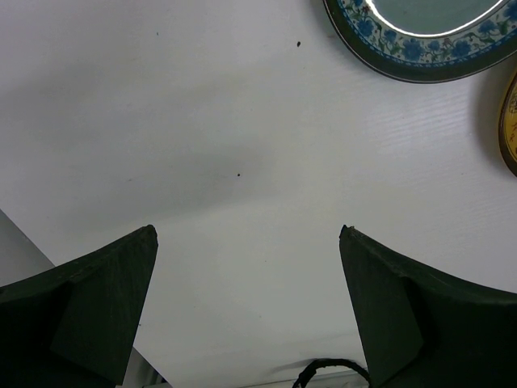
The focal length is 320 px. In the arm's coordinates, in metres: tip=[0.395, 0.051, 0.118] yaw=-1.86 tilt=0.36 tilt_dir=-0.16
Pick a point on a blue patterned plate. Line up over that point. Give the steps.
Blue patterned plate: pixel (439, 42)
Going straight down, the gripper lands at: (258, 149)
Gap right in the image ≈ 0.113 m
Gap up in the image ≈ 0.075 m
Image right, in the arm's axes = (cos(yaw), sin(yaw)) = (cos(-1.86), sin(-1.86)) = (-0.285, -0.958)
Image up, in the arm's axes = (-sin(yaw), cos(yaw)) = (0.958, -0.285)
Move = gap right × image right + gap up × image up = 0.113 × (-0.285, -0.958) + 0.075 × (0.958, -0.285) = (0.040, -0.130) m
Target = tip + move = (0.395, 0.051) + (0.040, -0.130) = (0.435, -0.079) m
Length of the move = √(0.040² + (-0.130)²) = 0.136 m
Lined up to begin with (within 0.02 m)? 0.136 ≥ 0.02, so no
